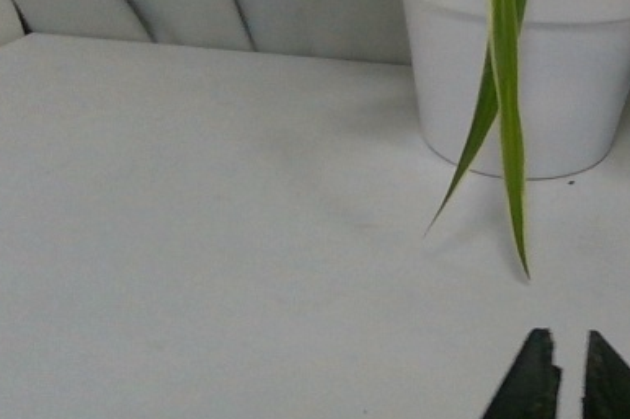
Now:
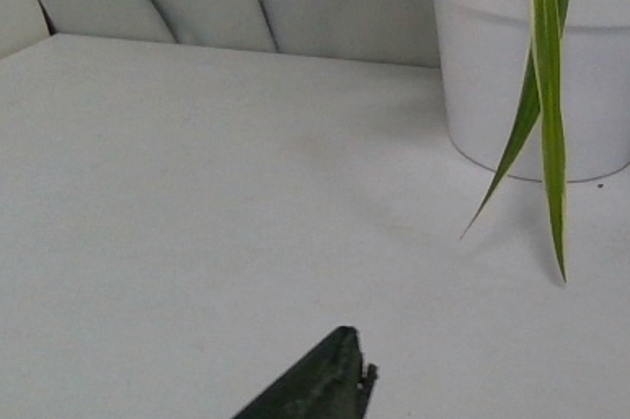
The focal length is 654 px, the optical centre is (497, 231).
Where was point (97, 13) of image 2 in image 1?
[71, 12]
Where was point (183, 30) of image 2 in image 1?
[159, 28]
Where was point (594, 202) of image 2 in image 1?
[565, 199]
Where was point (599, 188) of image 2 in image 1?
[570, 185]
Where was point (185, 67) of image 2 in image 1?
[160, 66]
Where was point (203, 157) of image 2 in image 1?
[172, 156]
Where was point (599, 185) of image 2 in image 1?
[570, 181]
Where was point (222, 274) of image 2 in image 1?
[185, 273]
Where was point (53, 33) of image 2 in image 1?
[27, 32]
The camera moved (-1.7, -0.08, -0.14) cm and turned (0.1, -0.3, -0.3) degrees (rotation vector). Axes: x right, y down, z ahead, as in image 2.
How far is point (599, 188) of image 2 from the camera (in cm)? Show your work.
Same point in image 1: (570, 185)
Lens distortion: small
Corrected for the turn = (570, 185) rotated by (-0.1, 0.3, 0.3) degrees = (574, 187)
Shift in x = 574 − 599 = -25 px
Pixels from centre = 574 − 497 = 77 px
Depth = (focal length × move right − pixels from centre × move ahead) / shift = (654 × (-1.7) − 77 × (-0.14)) / (-25) = (-1111.8 − (-10.78)) / (-25) = -1101.02 / (-25) = 44.0 cm
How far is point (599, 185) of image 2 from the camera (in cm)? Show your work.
Same point in image 1: (570, 181)
Lens distortion: small
Corrected for the turn = (570, 181) rotated by (-0.1, 0.3, 0.3) degrees = (574, 183)
Shift in x = 574 − 599 = -25 px
Pixels from centre = 574 − 497 = 77 px
Depth = (focal length × move right − pixels from centre × move ahead) / shift = (654 × (-1.7) − 77 × (-0.14)) / (-25) = (-1111.8 − (-10.78)) / (-25) = -1101.02 / (-25) = 44.0 cm
